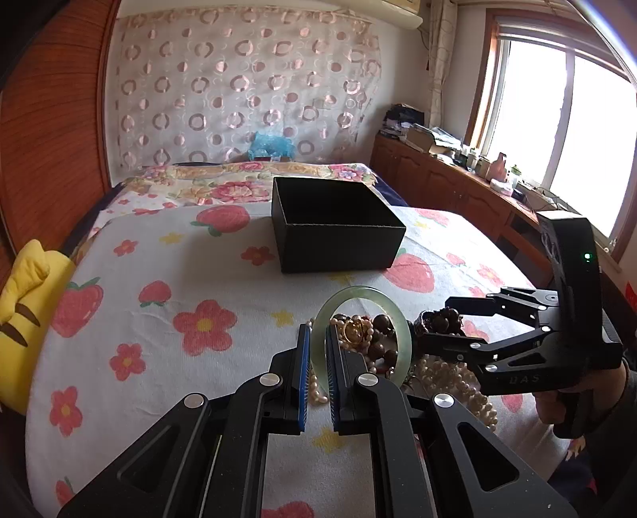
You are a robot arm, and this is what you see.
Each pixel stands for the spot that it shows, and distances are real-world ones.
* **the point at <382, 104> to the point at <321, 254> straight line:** 2.3 meters
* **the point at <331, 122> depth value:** 1.9 meters
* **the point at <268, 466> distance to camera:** 0.1 meters
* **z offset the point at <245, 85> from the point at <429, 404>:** 1.4 meters
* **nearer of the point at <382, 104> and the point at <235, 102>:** the point at <235, 102>
